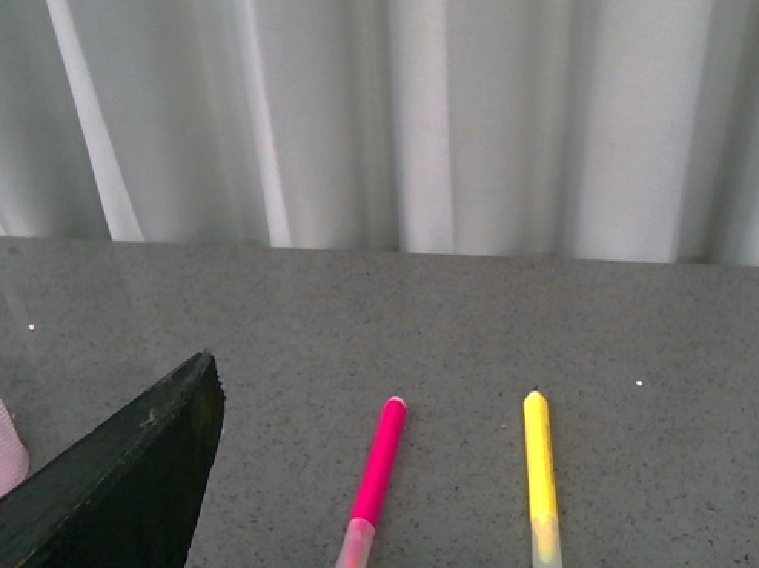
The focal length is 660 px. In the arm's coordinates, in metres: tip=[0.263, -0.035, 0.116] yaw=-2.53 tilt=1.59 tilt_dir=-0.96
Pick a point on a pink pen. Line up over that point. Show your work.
Pink pen: pixel (352, 559)
Going straight down, the gripper lands: below the image
Gap right in the image ≈ -0.067 m
Gap up in the image ≈ 0.142 m
Image right, in the arm's axes = (cos(yaw), sin(yaw)) = (cos(-2.53), sin(-2.53)) = (-0.819, -0.574)
Image up, in the arm's axes = (-sin(yaw), cos(yaw)) = (0.574, -0.819)
Move = gap right · image right + gap up · image up = -0.067 · (-0.819, -0.574) + 0.142 · (0.574, -0.819) = (0.136, -0.078) m
New position = tip + move = (0.263, -0.035) + (0.136, -0.078) = (0.399, -0.113) m
Distance to move = √(0.136² + (-0.078)²) = 0.157 m
Lined up before the move (within 0.02 m)? 0.157 ≥ 0.02, so no
